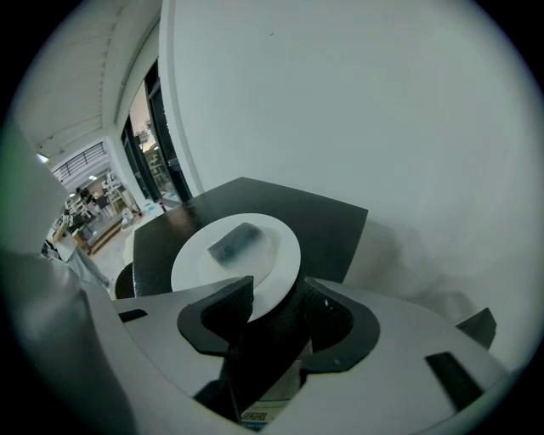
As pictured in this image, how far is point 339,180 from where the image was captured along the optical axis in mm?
293

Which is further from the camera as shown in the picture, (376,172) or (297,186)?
(297,186)

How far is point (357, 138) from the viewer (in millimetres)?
218

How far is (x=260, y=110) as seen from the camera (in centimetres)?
28.3

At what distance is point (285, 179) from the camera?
1.208 ft

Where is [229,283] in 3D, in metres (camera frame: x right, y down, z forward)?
(-0.036, 0.050, 0.088)

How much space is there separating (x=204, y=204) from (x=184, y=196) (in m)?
1.44

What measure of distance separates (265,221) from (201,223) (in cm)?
13.9

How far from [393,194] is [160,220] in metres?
0.58

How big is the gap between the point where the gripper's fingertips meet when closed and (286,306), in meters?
0.04

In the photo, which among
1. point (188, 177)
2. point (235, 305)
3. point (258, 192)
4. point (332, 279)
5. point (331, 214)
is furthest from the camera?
point (188, 177)

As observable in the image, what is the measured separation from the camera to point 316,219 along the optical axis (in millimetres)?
218

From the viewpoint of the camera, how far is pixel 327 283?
0.09 meters

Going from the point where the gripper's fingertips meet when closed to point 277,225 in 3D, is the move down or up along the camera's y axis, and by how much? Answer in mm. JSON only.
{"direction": "up", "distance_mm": 41}

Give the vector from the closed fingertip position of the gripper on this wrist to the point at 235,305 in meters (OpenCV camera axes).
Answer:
(-0.023, 0.008, -0.030)

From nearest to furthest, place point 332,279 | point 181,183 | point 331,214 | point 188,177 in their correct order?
point 332,279, point 331,214, point 188,177, point 181,183

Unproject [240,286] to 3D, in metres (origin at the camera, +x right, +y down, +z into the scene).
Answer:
(-0.027, 0.051, 0.085)

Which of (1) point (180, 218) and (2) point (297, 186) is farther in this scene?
(2) point (297, 186)

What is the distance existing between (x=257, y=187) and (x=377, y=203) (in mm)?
325

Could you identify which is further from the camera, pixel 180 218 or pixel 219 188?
pixel 219 188

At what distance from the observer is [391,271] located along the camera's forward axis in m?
0.38

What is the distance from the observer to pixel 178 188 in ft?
4.13

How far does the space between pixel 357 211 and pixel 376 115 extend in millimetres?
196

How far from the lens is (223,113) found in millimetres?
331

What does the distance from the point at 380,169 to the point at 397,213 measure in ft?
0.46

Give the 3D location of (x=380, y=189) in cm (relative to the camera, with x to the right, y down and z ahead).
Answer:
(24.6, -6.6, 25.8)

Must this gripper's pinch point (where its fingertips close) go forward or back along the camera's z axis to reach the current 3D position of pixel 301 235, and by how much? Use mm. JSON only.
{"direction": "forward", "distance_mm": 84}
